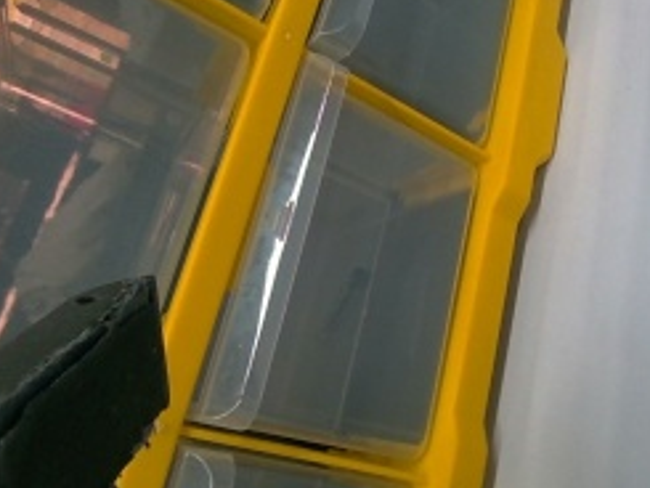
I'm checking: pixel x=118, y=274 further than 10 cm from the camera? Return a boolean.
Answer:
True
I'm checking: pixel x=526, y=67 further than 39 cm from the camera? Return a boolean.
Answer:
False
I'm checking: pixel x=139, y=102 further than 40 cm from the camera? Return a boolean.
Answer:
False
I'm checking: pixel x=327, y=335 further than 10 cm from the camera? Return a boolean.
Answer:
True
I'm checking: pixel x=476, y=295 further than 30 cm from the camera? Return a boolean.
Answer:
False
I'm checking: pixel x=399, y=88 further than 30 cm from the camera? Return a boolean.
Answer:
False
